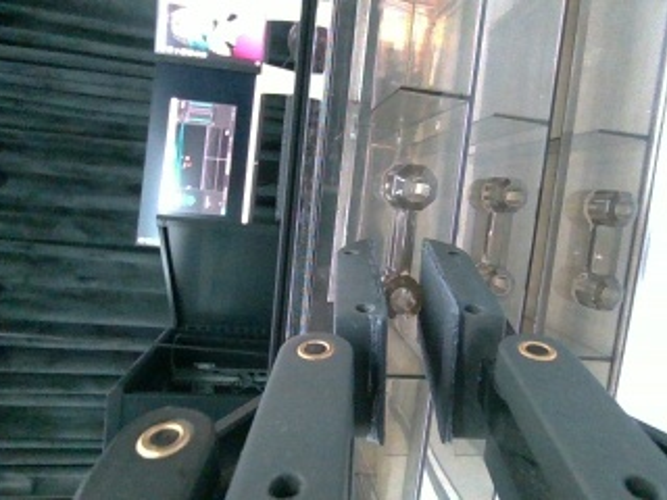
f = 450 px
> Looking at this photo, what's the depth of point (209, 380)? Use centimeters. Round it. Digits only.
151
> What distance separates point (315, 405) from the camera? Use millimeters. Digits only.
60
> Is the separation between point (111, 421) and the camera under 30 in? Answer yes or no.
no
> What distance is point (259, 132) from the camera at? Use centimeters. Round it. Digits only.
144
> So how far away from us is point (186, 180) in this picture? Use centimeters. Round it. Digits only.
145
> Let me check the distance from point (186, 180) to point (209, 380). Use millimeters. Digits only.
654
